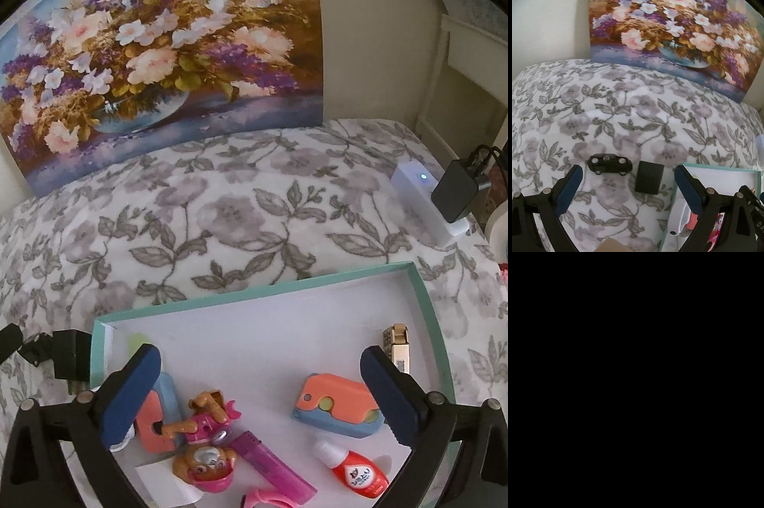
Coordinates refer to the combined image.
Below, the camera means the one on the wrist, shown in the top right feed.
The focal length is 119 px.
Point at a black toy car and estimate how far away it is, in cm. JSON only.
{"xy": [610, 166], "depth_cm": 17.9}
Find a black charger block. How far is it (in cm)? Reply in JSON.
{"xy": [648, 179], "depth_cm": 17.0}
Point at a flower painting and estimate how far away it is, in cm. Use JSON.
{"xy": [677, 38], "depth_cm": 23.2}
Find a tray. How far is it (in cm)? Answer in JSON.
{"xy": [715, 168], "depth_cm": 17.7}
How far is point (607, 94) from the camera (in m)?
0.28
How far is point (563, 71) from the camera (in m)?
0.34
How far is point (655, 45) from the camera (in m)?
0.27
